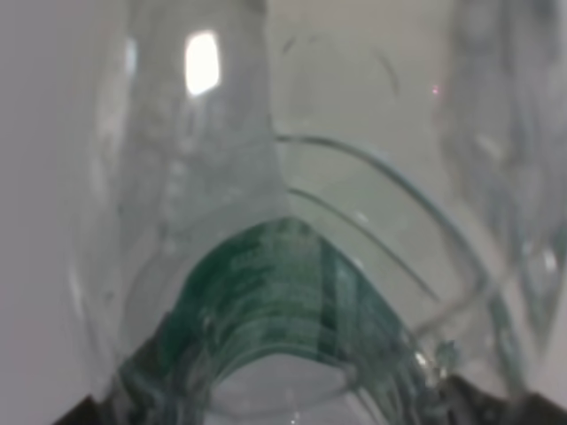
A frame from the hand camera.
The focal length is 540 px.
Tell me how far into the scene the surface at <19, 112> sits, measured from the camera. Report lengths in metres. Number only.

0.276

does the surface at <40, 42> sit further than 0.63 m away from the lens

No

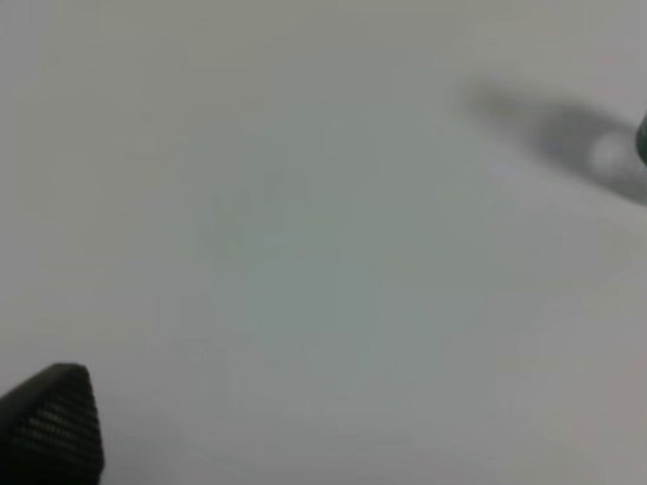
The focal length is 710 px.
Tell me how far into the scene the surface at <507, 111> sits, measured from the camera. Report lengths in metres. Number only.

0.476

does the surface at <231, 184> sit further than 0.2 m away from the lens

Yes

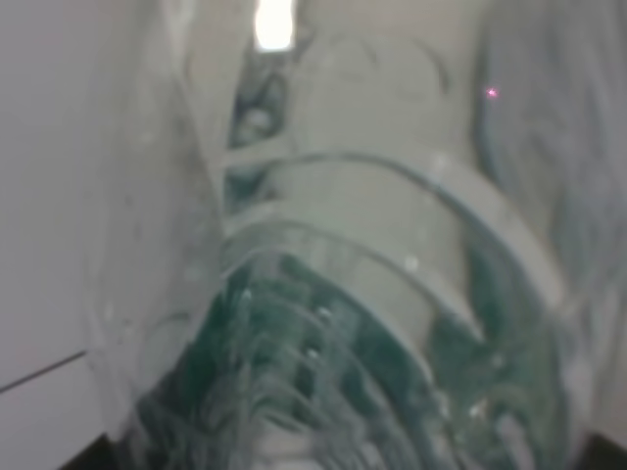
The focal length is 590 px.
Tell me how far into the scene the surface at <24, 190> sits, measured from the camera. Report lengths in metres. Number only.

0.437

does the surface at <59, 70> sit further than 0.2 m away from the lens

Yes

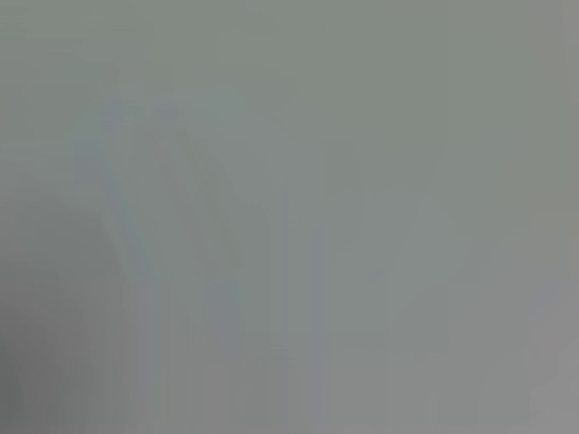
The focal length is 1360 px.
Tell me how far into the scene the surface at <419, 3> sits, measured from the camera. Report lengths in metres. Number only.

0.341

does the surface at <16, 332> sit further than 0.5 m away from the lens

No

